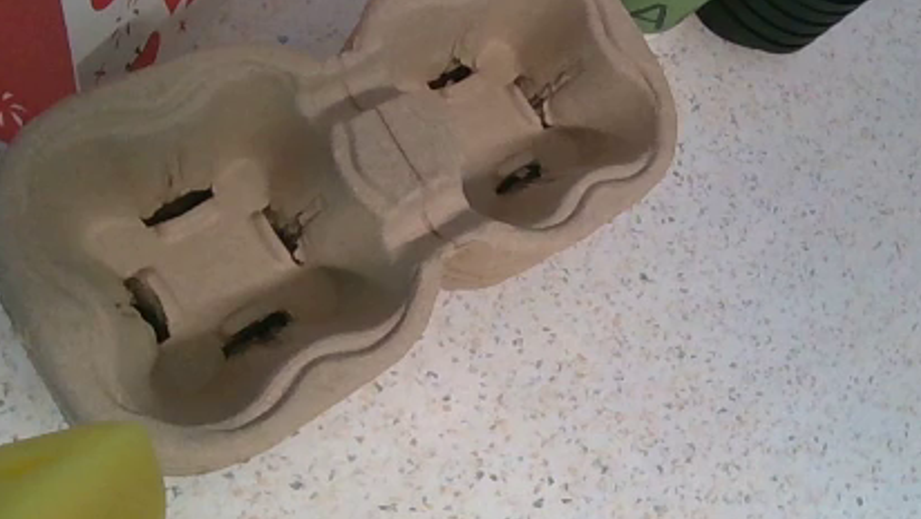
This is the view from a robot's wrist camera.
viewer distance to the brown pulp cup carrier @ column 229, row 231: 27.1 cm
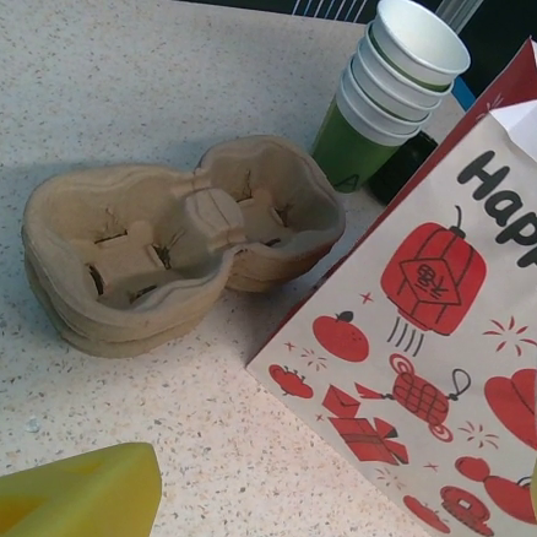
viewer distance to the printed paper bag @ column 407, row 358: 26.0 cm
